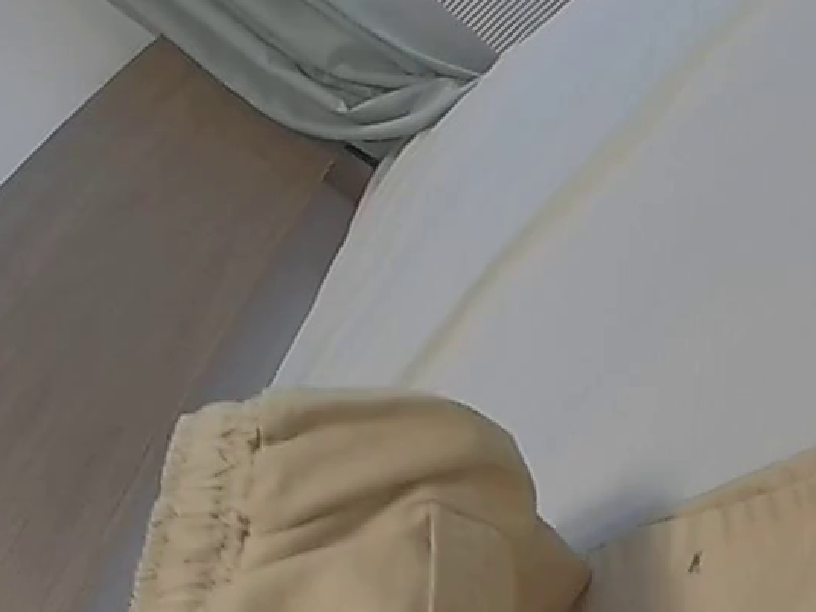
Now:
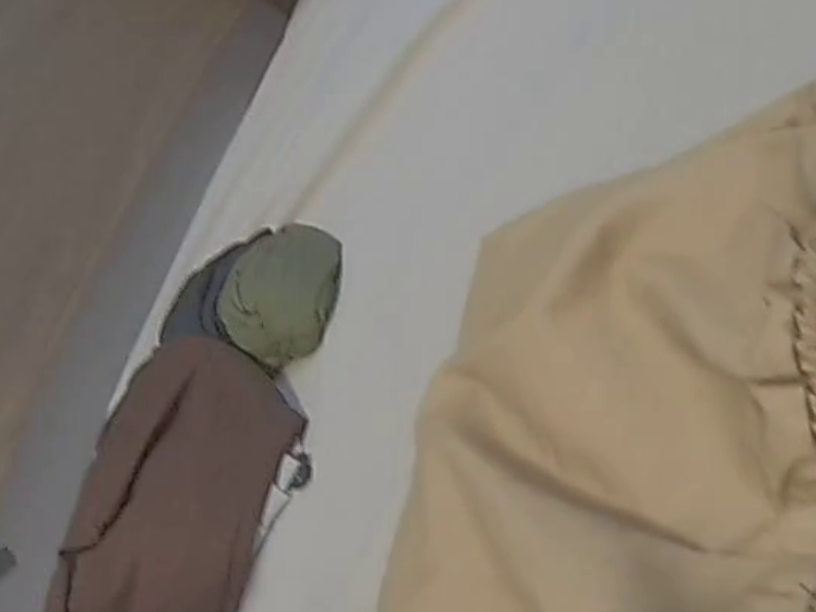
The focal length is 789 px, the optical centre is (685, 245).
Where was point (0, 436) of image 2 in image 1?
out of view
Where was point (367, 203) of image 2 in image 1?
hidden
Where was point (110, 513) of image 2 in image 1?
out of view
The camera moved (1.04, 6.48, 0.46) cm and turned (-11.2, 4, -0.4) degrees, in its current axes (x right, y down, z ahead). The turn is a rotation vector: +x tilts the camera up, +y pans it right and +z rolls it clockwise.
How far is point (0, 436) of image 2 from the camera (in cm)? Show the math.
Match in image 1: out of view, so can't triangulate
Estimated depth ≈ 71.9 cm
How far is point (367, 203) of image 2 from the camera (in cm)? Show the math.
Match in image 1: hidden, so can't triangulate
Estimated depth ≈ 55.1 cm
